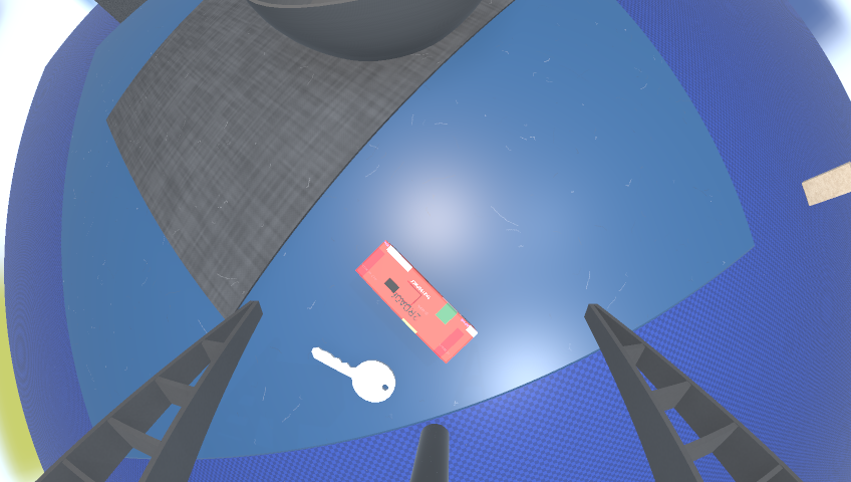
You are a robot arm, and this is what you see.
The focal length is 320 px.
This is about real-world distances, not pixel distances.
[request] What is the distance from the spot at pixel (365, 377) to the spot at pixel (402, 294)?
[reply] Roughly 0.065 meters
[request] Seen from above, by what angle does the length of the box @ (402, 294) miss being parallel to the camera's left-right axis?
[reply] Roughly 45 deg
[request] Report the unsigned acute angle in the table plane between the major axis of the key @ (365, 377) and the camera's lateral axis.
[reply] Roughly 33 deg
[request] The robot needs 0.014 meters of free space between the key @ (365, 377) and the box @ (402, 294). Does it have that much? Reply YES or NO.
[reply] YES
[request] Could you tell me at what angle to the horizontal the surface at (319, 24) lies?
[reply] Roughly 83 deg
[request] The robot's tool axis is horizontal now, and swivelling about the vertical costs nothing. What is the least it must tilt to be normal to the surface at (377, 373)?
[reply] Roughly 90 deg
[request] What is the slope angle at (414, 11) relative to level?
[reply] Roughly 82 deg
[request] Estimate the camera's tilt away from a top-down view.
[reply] Roughly 10 deg
